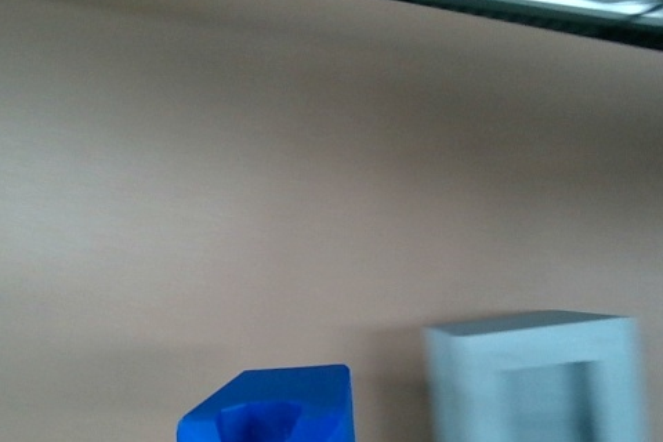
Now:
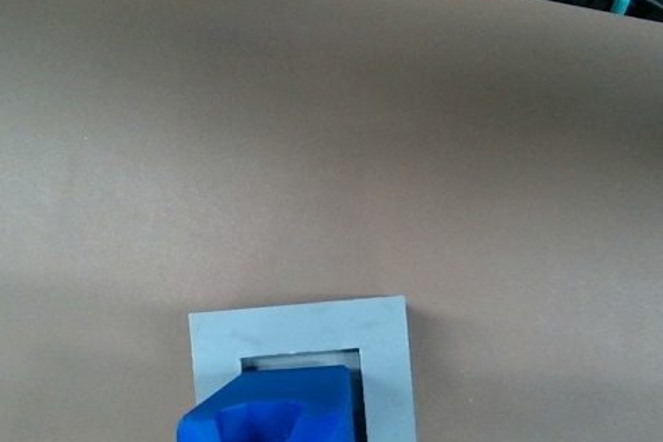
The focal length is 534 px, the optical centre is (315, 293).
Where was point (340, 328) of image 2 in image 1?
[581, 345]
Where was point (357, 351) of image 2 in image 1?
[590, 363]
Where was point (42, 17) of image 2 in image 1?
[255, 77]
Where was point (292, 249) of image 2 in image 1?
[481, 274]
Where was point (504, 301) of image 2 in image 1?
[657, 312]
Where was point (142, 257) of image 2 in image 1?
[354, 285]
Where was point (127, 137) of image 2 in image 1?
[336, 181]
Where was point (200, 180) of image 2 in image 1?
[401, 217]
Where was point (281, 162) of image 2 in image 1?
[469, 200]
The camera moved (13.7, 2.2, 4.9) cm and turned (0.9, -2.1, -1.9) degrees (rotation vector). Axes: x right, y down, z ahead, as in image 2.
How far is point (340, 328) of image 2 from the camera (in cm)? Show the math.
Same point in image 1: (581, 345)
Lens distortion: small
With the camera's turn undone = (581, 345) rotated by (-0.9, 2.1, 1.9) degrees = (604, 364)
Disparity in x = 604 - 340 = 264 px
Pixels from centre = 604 - 315 = 289 px
Depth = (focal length × move right - pixels from centre × move ahead) / disparity = (534 × 13.7 - 289 × 4.9) / 264 = (7315.8 - 1416.1) / 264 = 5899.7 / 264 = 22.3 cm
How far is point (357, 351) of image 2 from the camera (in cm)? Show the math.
Same point in image 1: (590, 363)
Lens distortion: small
With the camera's turn undone = (590, 363) rotated by (-0.9, 2.1, 1.9) degrees = (613, 383)
Disparity in x = 613 - 357 = 256 px
Pixels from centre = 613 - 315 = 298 px
Depth = (focal length × move right - pixels from centre × move ahead) / disparity = (534 × 13.7 - 298 × 4.9) / 256 = (7315.8 - 1460.2) / 256 = 5855.6 / 256 = 22.9 cm
